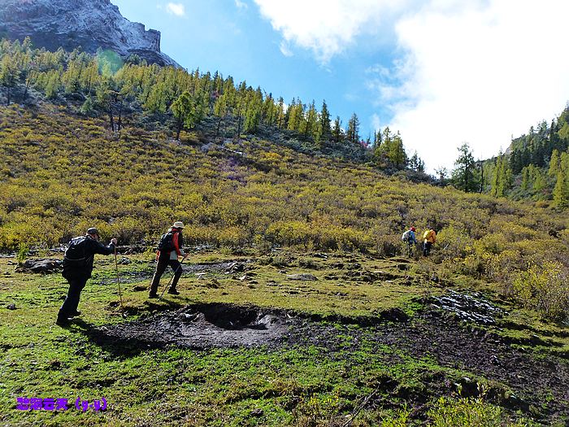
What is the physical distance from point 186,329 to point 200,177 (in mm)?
30995

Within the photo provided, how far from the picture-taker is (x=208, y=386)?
4367 millimetres

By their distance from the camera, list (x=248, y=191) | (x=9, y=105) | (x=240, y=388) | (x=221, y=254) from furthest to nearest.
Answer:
(x=9, y=105) > (x=248, y=191) > (x=221, y=254) > (x=240, y=388)

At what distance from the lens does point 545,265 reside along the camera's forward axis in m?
10.5

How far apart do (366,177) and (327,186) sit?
13.7 metres

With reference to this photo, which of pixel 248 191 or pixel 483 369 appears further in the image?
pixel 248 191

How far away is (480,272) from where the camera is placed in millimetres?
11930

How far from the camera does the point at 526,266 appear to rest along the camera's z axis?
1191cm

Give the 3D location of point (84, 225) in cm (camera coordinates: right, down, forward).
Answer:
(-1003, 61, 1639)

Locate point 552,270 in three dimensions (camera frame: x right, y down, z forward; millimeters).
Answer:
(7717, 1639, 9398)

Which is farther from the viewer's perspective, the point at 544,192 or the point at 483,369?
the point at 544,192

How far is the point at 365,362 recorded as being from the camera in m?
5.19

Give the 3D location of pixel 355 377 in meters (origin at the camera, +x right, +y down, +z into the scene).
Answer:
(1.03, 2.38, 4.72)

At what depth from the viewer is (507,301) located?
919 cm

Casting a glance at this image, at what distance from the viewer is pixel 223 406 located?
12.9 feet

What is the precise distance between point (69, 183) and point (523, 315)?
102 ft

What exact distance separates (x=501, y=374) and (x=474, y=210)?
83.5ft

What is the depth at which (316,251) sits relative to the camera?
15.9 metres

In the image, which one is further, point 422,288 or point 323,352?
point 422,288

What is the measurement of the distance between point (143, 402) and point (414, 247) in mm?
14215

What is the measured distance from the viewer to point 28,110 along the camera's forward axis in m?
54.0

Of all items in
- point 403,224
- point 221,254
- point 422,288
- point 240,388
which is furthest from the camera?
point 403,224

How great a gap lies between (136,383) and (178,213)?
16995 mm
